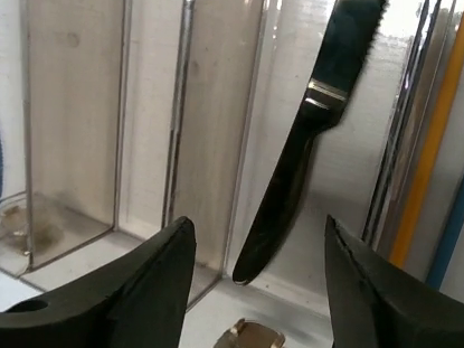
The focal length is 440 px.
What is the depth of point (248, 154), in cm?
22.5
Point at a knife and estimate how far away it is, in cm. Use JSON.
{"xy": [356, 17], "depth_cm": 18.5}
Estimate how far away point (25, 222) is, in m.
0.256
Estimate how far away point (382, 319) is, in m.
0.070
